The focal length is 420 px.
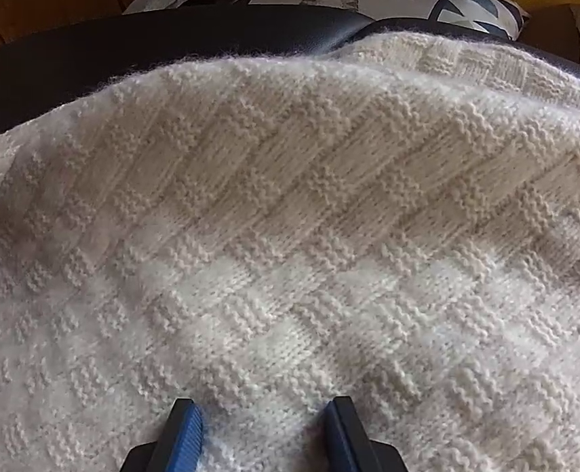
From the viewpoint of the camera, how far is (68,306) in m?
0.149

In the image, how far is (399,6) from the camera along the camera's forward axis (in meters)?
0.547

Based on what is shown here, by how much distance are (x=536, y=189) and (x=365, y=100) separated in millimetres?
69

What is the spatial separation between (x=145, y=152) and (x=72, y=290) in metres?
0.064

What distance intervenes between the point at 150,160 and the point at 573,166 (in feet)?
0.535

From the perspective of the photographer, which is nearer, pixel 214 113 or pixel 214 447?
pixel 214 447

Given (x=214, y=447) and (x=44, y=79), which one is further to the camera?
(x=44, y=79)

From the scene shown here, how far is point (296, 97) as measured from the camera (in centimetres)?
14.7

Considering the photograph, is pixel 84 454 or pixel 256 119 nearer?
pixel 84 454

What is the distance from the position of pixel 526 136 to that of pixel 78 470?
190 millimetres

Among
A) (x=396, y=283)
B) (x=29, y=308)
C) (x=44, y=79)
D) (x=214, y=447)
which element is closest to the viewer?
(x=214, y=447)

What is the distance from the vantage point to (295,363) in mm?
119

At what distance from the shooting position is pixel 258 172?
0.150 m

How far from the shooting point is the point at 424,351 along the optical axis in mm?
113

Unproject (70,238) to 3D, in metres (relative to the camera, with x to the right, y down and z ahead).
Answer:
(-0.096, -0.002, 0.165)

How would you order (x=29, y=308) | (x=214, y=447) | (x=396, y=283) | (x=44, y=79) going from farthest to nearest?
1. (x=44, y=79)
2. (x=29, y=308)
3. (x=396, y=283)
4. (x=214, y=447)

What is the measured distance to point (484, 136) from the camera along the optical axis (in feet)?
0.438

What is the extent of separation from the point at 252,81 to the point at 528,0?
0.754 meters

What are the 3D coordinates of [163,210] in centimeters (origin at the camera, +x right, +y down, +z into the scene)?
(-4.9, -1.1, 15.6)

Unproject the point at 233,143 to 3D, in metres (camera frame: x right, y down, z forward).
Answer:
(-0.021, -0.035, 0.152)

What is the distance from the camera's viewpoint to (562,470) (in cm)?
8.1

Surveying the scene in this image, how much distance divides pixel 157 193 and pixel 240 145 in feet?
0.124

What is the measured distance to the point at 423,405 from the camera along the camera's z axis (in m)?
0.105
